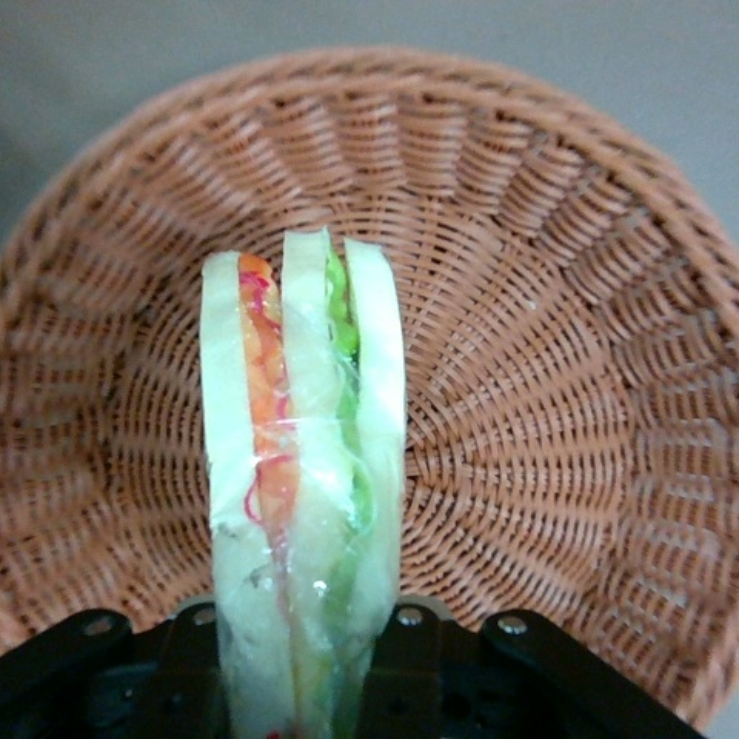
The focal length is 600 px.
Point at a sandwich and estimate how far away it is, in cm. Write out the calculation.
Position in the image: (305, 479)
Edge pixels: (209, 490), (403, 480)
Span in pixels = √((403 - 209)² + (490 - 480)²) = 194 px
Physical span ≈ 4.0 cm
Depth = focal length · physical span / span in pixels = 600 · 4.0 / 194 = 12.4 cm
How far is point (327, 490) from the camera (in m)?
0.119
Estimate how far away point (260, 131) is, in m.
0.202
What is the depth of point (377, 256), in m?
0.149
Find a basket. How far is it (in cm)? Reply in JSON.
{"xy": [595, 341], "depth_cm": 23.5}
